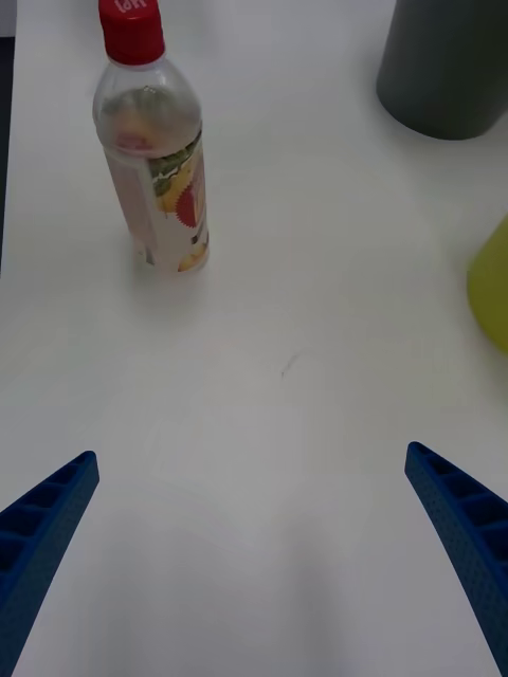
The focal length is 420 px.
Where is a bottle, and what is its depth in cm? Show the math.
Location: (155, 147)
Edge pixels: (99, 138), (201, 132)
Size in the image = sqrt((201 - 99)^2 + (138 - 132)^2) = 102 px
Physical size ≈ 6.3 cm
Distance = focal length * physical size / size in the image = 420 * 6.3 / 102 = 25.9 cm
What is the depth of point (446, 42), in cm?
38.8
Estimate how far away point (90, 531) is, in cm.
28.7
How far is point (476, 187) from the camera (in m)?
0.448
